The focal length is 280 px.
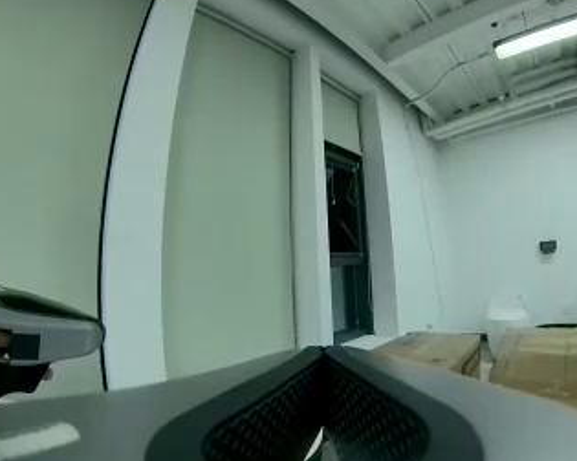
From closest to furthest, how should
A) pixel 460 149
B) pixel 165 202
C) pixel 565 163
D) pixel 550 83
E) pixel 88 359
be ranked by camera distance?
1. pixel 88 359
2. pixel 165 202
3. pixel 550 83
4. pixel 565 163
5. pixel 460 149

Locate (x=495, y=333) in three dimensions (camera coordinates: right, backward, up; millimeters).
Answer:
(1651, -1801, -879)

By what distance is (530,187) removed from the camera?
2029 mm

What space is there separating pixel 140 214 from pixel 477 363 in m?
1.685

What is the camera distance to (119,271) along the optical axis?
0.876 meters

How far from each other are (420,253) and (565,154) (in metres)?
1.764

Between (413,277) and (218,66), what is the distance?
197.0 centimetres

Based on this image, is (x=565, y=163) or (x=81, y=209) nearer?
(x=81, y=209)

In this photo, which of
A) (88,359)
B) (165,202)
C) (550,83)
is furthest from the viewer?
(550,83)

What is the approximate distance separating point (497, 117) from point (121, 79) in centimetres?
298.6

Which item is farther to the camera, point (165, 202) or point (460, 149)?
point (460, 149)

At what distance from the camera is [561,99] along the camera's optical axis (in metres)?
1.581

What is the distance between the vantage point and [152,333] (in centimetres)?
91.6

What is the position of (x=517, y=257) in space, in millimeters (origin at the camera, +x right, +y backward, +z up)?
(2176, -2104, -289)

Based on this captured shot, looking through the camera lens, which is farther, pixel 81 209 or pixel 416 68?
pixel 416 68

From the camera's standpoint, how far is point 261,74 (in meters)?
1.529

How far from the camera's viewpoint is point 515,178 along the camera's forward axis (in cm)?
213.8

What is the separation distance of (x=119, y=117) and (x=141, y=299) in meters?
0.679

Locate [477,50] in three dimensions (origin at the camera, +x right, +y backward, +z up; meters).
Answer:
(1.525, -1.678, 1.501)

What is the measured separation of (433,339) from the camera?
1350 millimetres

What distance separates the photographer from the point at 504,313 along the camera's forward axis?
184.5cm

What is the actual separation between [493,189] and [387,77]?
1569mm

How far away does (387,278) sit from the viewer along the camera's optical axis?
1894 mm
